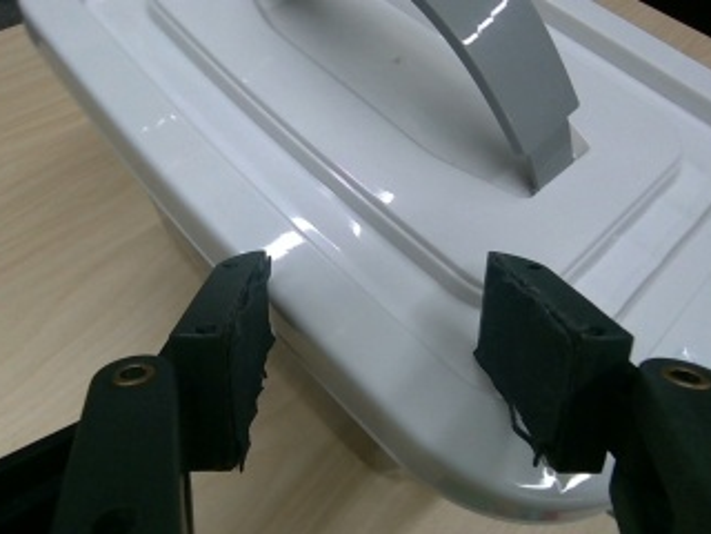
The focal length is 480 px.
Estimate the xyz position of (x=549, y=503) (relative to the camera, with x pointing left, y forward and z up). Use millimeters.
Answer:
(-36, 90, -44)

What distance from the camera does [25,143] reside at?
0.943ft

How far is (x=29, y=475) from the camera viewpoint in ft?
0.202

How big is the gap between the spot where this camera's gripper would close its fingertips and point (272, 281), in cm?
2.5

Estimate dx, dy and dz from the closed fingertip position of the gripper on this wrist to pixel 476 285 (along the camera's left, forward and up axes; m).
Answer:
(-0.028, 0.020, 0.002)

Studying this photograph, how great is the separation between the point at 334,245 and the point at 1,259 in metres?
0.209

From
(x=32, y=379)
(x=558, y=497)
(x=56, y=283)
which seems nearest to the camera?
(x=558, y=497)

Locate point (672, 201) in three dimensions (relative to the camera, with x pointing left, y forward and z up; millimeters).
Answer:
(-113, 176, 23)

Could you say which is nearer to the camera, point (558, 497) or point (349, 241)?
point (558, 497)

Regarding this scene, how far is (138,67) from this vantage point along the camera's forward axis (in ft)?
0.547

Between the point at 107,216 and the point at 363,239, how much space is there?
18.7cm

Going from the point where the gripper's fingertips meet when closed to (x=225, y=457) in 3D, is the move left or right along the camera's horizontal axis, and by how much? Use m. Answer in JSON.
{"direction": "left", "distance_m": 0.026}

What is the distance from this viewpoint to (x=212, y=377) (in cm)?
7.3

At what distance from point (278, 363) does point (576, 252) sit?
0.142 meters

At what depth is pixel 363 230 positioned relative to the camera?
15.2 centimetres

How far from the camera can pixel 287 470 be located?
210 millimetres

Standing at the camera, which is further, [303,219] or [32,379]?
[32,379]

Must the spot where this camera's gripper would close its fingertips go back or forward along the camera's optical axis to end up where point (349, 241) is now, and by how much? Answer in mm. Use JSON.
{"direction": "forward", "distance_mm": 32}

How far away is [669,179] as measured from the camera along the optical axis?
181 mm

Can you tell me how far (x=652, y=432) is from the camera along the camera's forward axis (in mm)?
64

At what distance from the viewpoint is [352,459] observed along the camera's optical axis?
0.707ft

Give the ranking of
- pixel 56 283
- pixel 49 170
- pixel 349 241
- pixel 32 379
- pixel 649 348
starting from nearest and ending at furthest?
pixel 649 348
pixel 349 241
pixel 32 379
pixel 56 283
pixel 49 170

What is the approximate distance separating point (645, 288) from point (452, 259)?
58 millimetres

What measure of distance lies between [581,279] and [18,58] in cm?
38.4

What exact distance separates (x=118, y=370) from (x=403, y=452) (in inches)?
2.27

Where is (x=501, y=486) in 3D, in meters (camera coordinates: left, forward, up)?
(-0.027, 0.091, -0.041)
